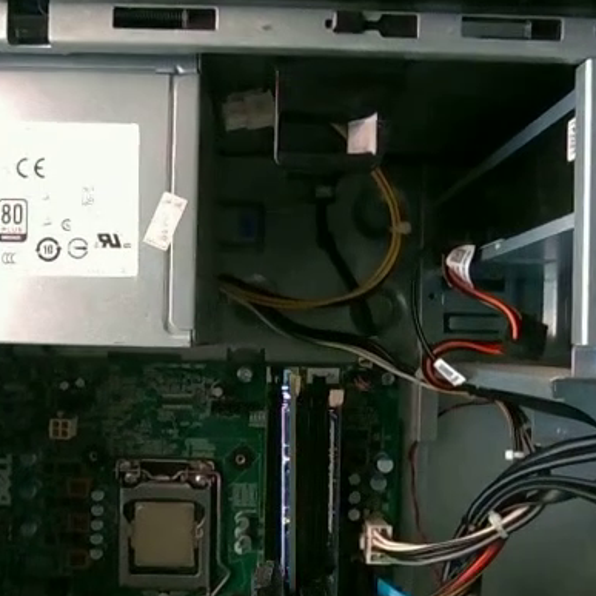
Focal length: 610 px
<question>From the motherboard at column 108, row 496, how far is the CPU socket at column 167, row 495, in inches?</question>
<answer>1.2 in.</answer>
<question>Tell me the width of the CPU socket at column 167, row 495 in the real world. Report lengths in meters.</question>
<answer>0.047 m.</answer>
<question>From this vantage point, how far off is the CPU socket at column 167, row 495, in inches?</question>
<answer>12.1 in.</answer>
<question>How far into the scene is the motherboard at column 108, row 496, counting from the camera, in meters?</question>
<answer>0.310 m.</answer>
